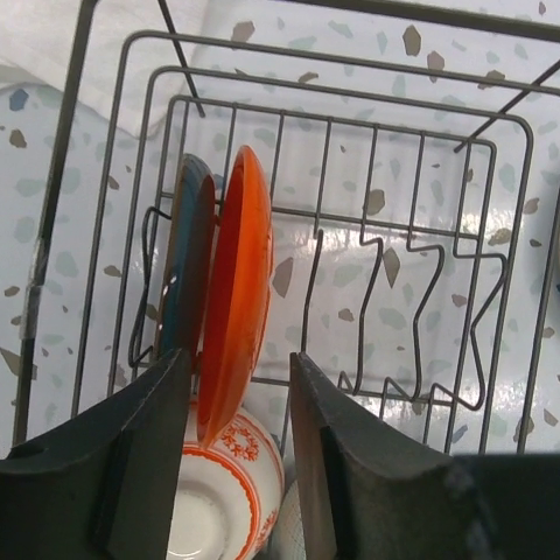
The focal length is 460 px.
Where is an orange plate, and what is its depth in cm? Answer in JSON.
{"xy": [242, 265], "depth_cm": 17.0}
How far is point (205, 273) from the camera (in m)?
0.190
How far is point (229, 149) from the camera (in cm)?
30.1
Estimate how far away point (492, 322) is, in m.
0.313
